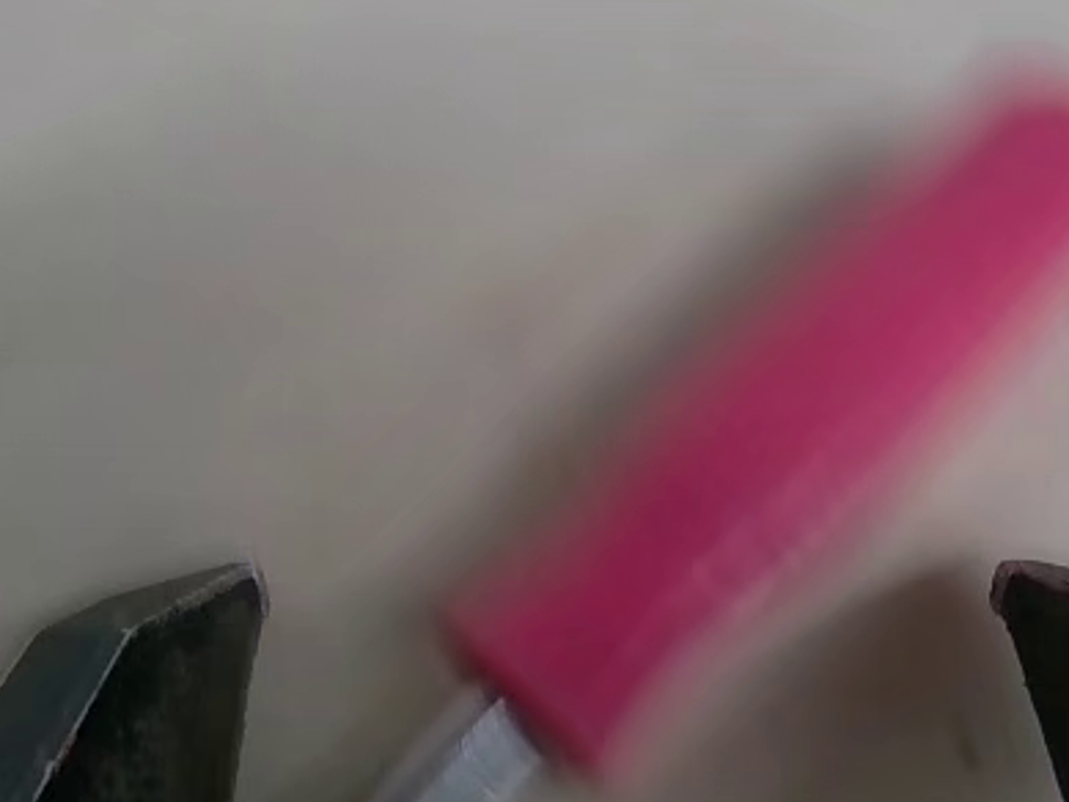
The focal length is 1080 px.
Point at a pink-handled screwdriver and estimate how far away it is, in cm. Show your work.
Location: (751, 473)
Endpoints: (559, 529), (691, 661)
Apparent span = sqrt((691 - 559)^2 + (661 - 529)^2) = 187 px
Physical span ≈ 1.6 cm
Distance from the camera = focal length * physical span / apparent span = 1080 * 1.6 / 187 = 9.2 cm
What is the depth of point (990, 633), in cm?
10.2
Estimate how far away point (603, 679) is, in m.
0.084
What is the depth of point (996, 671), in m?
0.101
